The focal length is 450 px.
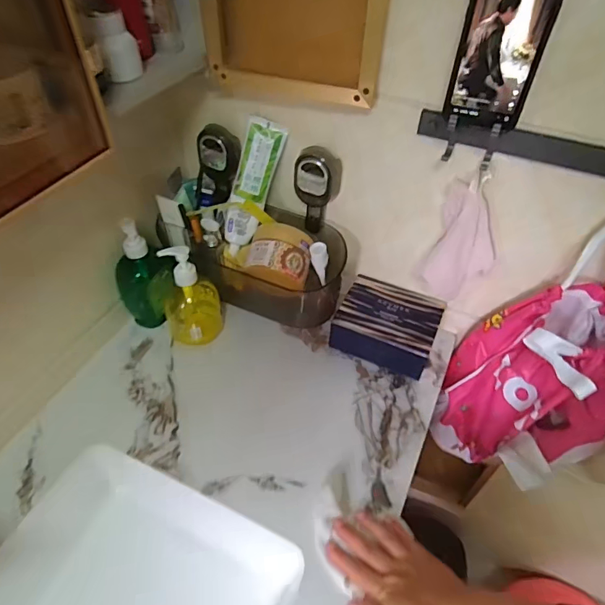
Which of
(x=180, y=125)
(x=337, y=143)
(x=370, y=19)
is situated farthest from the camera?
(x=180, y=125)

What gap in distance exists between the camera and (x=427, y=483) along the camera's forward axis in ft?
3.71

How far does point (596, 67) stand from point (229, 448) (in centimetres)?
59.7

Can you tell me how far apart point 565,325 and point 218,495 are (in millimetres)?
513

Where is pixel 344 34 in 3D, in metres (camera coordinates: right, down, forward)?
(0.047, -0.298, 0.496)

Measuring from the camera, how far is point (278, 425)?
637 mm

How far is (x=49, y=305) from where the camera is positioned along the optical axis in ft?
2.09

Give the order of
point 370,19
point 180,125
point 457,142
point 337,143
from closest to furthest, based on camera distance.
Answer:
point 370,19 → point 457,142 → point 337,143 → point 180,125

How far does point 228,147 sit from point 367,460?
1.609ft

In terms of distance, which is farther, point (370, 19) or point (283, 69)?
point (283, 69)

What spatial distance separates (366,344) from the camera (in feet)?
2.32

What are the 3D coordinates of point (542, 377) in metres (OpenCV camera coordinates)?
(0.312, 0.097, 0.579)

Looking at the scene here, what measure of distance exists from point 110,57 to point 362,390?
521mm

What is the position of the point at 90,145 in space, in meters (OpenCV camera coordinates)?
(-0.202, -0.149, 0.425)

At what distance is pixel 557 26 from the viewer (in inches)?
16.28

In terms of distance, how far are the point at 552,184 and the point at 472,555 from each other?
123.7 cm

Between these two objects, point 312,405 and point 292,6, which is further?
point 312,405

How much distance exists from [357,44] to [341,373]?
0.44 m

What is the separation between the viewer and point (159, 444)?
23.65 inches

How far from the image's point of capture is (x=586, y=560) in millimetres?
1169

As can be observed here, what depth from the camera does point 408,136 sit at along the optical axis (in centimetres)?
54.8

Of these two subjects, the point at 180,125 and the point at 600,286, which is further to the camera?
the point at 180,125

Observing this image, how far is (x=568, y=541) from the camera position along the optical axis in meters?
1.19
